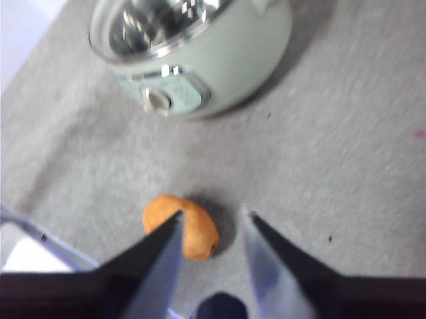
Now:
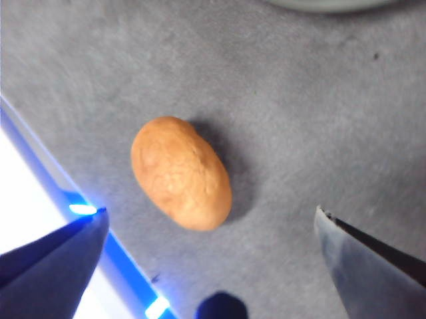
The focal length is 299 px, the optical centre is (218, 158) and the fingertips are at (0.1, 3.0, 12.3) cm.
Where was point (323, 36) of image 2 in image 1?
[237, 119]
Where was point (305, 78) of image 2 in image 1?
[237, 143]
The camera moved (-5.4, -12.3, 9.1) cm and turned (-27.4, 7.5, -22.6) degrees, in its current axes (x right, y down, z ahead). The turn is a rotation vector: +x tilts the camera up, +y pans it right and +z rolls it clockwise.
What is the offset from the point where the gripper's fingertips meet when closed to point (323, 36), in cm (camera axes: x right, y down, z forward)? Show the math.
In image 1: (237, 119)
Lens distortion: small
With the camera's turn undone = (237, 119) rotated by (27.4, -7.5, 22.6) degrees = (246, -40)
Disparity in x = 246 - 323 = -77 px
Pixels from centre = 246 - 218 = 28 px
Depth = (focal length * move right - pixels from centre * move ahead) / disparity = (299 * (-5.4) - 28 * 9.1) / (-77) = (-1614.6 - 254.8) / (-77) = -1869.4 / (-77) = 24.3 cm
Right of the camera = (x - centre x) * depth / focal length = (323 - 218) * 24.3 / 299 = 8.5 cm
Down from the camera = (y - centre y) * depth / focal length = (36 - 158) * 24.3 / 299 = -9.9 cm
Offset = (right, down, depth) - fingertips = (8.5, -9.9, 24.3) - (0.1, 3.0, 12.3) = (8.4, -12.9, 12.0) cm
Would closing now pinch that exact spot? no
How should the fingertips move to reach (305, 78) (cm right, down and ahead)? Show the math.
In image 1: (237, 143)
Lens distortion: small
With the camera's turn undone = (237, 143) rotated by (27.4, -7.5, 22.6) degrees = (234, -10)
Disparity in y = -10 - 78 = -88 px
Pixels from centre = -10 - 158 = -168 px
Depth = (focal length * move down - pixels from centre * move ahead) / disparity = (299 * (-12.3) - (-168) * 9.1) / (-88) = (-3677.7 - (-1528.8)) / (-88) = -2148.9 / (-88) = 24.4 cm
Right of the camera = (x - centre x) * depth / focal length = (305 - 218) * 24.4 / 299 = 7.1 cm
Down from the camera = (y - centre y) * depth / focal length = (78 - 158) * 24.4 / 299 = -6.5 cm
Offset = (right, down, depth) - fingertips = (7.1, -6.5, 24.4) - (0.1, 3.0, 12.3) = (7.0, -9.5, 12.1) cm
Would closing now pinch that exact spot? no
